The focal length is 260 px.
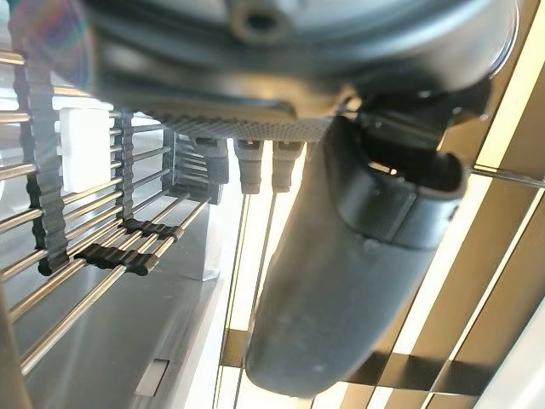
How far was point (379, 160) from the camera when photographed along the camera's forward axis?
2.19 inches

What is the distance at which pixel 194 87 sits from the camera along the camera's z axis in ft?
0.176

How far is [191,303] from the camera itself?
39.3 cm

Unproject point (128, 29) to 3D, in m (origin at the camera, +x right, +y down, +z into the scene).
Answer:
(-0.026, -0.031, 0.044)

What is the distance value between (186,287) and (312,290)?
0.405 metres

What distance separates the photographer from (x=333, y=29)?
0.042 metres

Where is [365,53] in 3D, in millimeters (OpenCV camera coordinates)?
(14, -28, 44)

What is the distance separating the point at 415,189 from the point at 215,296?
1.377 feet

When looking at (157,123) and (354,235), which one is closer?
(354,235)

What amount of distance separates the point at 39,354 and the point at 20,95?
0.462 feet

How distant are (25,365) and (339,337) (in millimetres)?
147

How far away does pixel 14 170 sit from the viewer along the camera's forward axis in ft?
0.483

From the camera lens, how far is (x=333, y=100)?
0.178 feet

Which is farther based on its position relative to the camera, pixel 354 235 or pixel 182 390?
pixel 182 390

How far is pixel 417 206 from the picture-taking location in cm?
4.8

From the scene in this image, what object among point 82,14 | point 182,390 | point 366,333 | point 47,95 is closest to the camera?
point 82,14

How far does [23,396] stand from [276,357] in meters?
0.098

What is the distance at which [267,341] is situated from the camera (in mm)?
72

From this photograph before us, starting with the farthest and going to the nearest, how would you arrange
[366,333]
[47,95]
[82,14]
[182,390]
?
1. [182,390]
2. [47,95]
3. [366,333]
4. [82,14]

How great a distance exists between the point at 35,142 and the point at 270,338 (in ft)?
0.613

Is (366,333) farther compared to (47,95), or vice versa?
(47,95)

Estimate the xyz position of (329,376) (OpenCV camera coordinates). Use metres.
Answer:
(0.012, 0.044, 0.072)

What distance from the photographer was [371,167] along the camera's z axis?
4.9 cm
